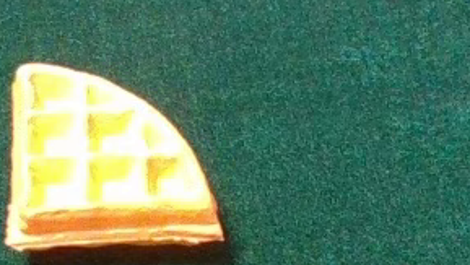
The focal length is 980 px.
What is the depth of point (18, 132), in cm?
41.0
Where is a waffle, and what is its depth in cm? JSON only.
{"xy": [108, 163], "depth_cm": 39.6}
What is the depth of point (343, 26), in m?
0.478
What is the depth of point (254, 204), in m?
0.424
